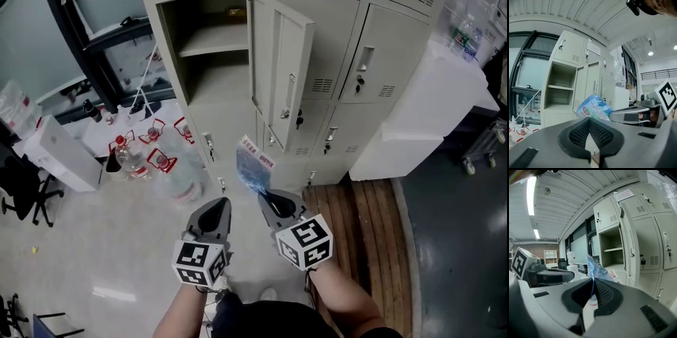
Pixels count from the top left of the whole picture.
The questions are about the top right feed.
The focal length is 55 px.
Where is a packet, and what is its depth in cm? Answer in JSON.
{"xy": [594, 108], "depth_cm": 15.3}
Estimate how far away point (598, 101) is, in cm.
15.4
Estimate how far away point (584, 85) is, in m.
0.427
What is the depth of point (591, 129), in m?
0.094
